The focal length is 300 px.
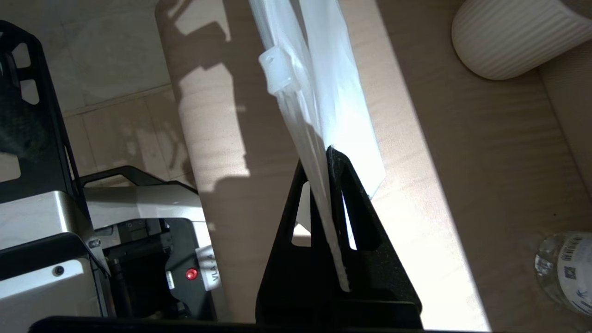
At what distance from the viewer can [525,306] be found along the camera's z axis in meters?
0.256

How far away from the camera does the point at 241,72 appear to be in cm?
26.9

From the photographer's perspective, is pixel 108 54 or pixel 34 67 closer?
pixel 34 67

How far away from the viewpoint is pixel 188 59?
0.266 metres

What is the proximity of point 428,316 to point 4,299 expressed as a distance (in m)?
0.422

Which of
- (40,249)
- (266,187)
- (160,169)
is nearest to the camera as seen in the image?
(266,187)

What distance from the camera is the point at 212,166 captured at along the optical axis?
0.251m

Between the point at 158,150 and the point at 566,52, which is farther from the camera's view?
the point at 158,150

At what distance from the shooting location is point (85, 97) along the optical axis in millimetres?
1074

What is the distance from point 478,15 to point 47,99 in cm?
49.7

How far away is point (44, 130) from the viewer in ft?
1.226

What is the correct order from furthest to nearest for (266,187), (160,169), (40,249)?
(160,169) → (40,249) → (266,187)

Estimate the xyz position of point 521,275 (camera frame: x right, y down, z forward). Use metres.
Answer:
(0.199, 0.096, 0.260)

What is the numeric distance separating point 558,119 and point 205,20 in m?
0.354

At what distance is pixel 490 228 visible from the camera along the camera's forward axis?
266 mm

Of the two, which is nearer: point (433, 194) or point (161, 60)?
point (433, 194)

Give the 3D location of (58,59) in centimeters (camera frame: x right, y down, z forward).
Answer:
(-89.3, -40.1, 109.8)

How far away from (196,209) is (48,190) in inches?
16.17

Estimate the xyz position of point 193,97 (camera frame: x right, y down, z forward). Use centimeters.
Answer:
(-9.2, -6.1, 26.1)

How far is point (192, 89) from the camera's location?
26.2 centimetres

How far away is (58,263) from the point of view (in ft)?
1.149

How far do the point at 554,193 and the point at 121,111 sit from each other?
3.962 feet

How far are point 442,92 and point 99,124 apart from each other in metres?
1.152
